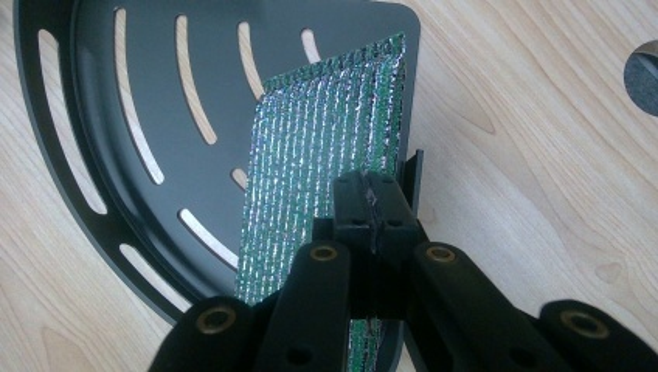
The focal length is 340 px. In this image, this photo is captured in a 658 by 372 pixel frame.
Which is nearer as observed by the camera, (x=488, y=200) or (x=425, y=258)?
(x=425, y=258)

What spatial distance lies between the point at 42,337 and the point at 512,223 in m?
0.29

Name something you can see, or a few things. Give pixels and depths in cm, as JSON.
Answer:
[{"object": "tray", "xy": [100, 140], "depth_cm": 20.9}]

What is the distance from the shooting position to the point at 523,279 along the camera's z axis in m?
0.20

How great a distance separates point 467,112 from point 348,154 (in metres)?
0.11

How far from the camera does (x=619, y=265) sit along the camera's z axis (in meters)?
0.20

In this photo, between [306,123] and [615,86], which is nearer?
[306,123]

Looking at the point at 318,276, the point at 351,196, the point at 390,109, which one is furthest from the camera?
the point at 390,109

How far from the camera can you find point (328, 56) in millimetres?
210

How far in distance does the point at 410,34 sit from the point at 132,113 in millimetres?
181

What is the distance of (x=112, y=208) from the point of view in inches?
7.73

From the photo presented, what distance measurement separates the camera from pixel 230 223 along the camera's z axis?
0.666ft

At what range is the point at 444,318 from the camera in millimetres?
57

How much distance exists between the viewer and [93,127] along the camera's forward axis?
0.21 meters

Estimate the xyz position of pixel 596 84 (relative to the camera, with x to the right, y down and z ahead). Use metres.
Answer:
(0.165, -0.062, 0.206)

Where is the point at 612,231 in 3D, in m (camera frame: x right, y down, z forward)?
(0.169, 0.027, 0.199)

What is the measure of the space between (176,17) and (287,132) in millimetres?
118

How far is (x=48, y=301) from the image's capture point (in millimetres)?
202
